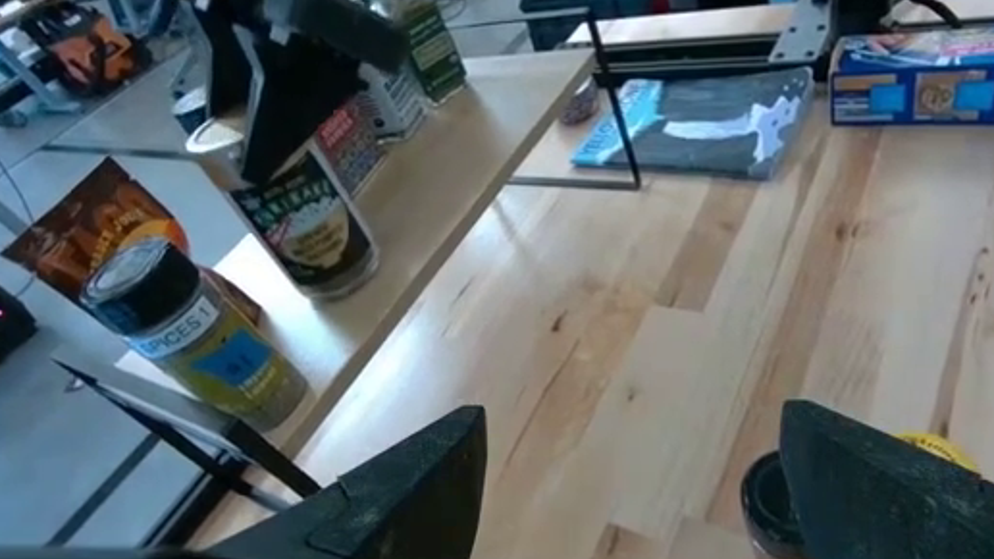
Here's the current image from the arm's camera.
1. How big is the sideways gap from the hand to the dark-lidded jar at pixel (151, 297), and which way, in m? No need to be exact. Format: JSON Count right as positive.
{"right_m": -0.19}
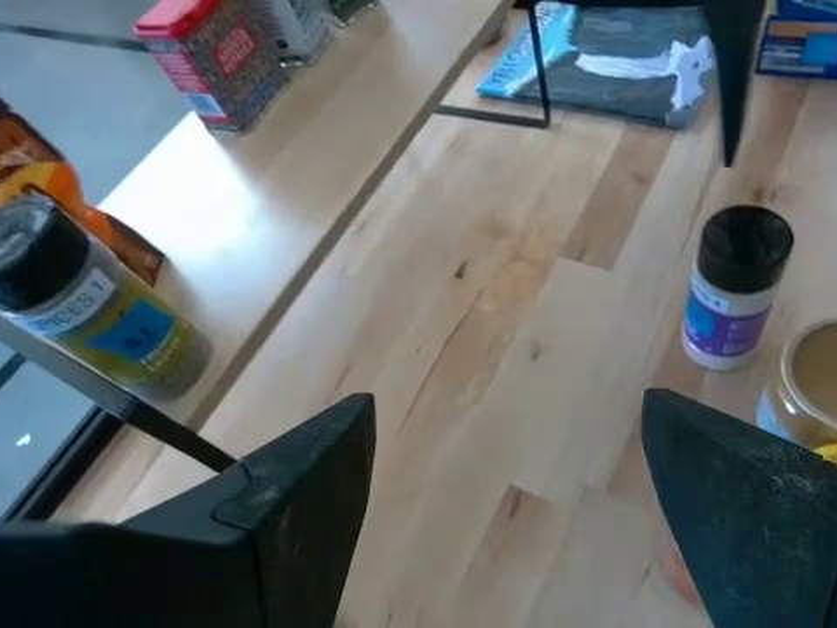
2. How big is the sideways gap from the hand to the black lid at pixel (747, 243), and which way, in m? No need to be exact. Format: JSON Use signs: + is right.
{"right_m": 0.15}
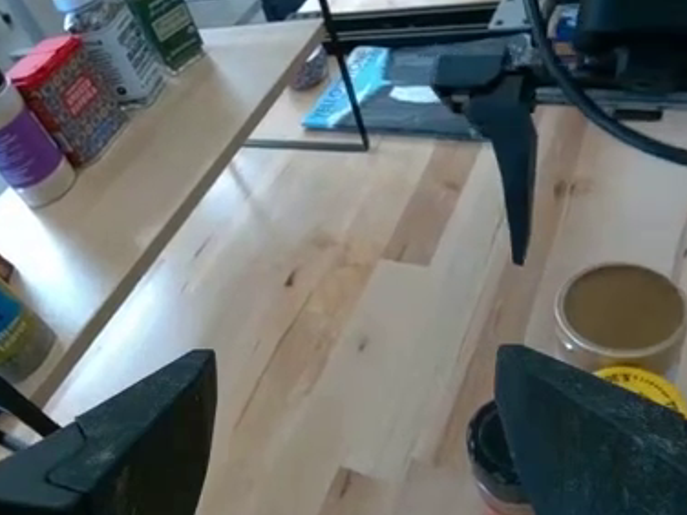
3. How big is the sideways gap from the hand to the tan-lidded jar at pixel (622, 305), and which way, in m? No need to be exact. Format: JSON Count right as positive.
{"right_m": 0.15}
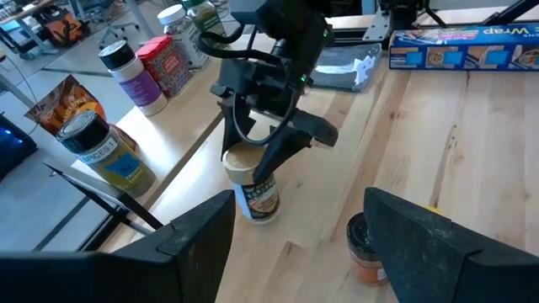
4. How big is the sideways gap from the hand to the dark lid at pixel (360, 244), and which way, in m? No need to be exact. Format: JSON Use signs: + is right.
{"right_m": 0.07}
